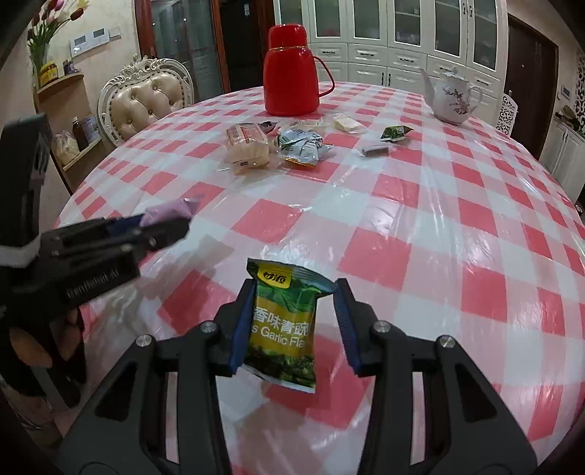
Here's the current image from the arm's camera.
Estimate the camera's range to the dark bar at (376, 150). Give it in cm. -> 30.9 centimeters
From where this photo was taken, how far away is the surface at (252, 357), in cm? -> 9.7 centimeters
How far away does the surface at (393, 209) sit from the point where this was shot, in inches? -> 8.7 inches
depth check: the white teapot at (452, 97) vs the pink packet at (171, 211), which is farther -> the white teapot
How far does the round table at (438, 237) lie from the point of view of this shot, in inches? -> 7.4 inches
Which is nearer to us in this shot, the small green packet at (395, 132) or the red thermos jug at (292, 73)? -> the small green packet
